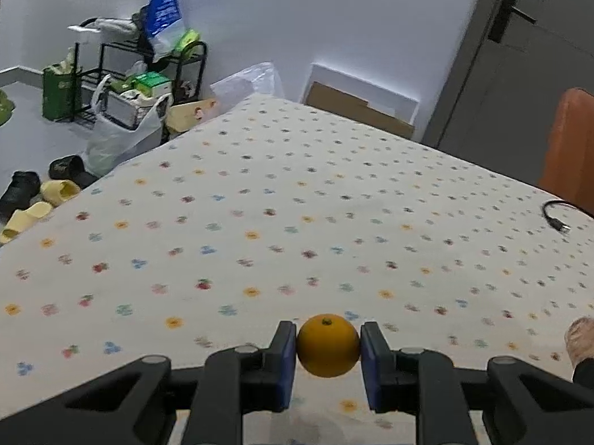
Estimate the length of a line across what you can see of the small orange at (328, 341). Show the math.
Physical size ≈ 2.2 cm
Endpoints: (328, 314), (328, 377)
Size in pixels = 377 - 314 = 63 px
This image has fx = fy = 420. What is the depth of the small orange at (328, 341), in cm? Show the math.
Depth = focal length × physical size / size in pixels = 420 × 2.2 / 63 = 14.7 cm
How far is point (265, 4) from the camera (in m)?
1.559
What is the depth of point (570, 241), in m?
0.420
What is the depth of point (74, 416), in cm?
6.2
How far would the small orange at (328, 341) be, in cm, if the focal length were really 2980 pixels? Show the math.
Depth = focal length × physical size / size in pixels = 2980 × 2.2 / 63 = 104.1 cm
